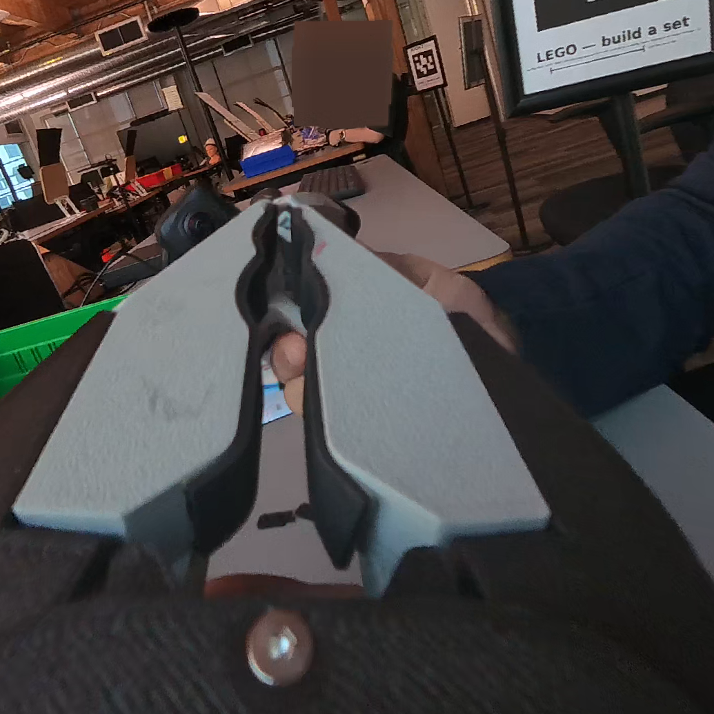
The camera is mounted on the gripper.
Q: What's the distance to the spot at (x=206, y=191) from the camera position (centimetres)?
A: 29.4
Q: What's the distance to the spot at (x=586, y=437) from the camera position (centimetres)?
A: 8.1
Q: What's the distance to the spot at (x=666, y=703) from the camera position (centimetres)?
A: 5.8
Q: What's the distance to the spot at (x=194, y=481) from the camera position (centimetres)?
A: 7.0
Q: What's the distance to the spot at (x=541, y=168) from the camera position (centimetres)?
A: 354.9
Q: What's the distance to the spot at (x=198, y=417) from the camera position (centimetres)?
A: 7.7
